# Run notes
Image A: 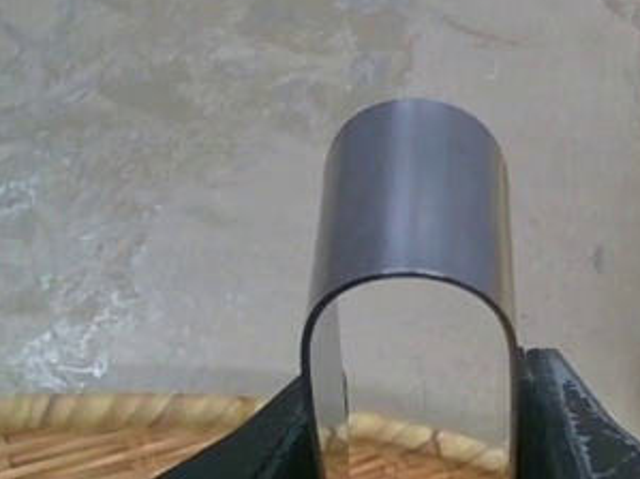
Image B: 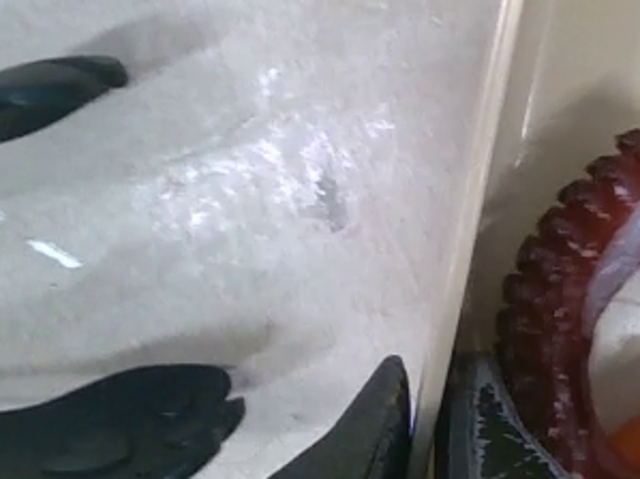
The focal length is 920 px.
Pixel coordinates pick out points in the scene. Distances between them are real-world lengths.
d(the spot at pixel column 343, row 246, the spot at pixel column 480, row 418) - 58 millimeters
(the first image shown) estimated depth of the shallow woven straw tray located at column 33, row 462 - 284 millimeters
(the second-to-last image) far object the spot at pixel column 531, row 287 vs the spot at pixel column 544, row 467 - the spot at pixel column 531, row 287
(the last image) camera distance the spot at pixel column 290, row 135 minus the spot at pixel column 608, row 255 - 34 millimeters
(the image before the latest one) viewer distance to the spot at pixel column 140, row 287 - 344 millimeters
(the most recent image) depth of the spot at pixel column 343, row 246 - 166 millimeters
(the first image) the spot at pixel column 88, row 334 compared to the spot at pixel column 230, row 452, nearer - the spot at pixel column 230, row 452
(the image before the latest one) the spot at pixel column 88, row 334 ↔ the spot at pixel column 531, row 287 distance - 159 millimeters
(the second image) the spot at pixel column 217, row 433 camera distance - 176 millimeters
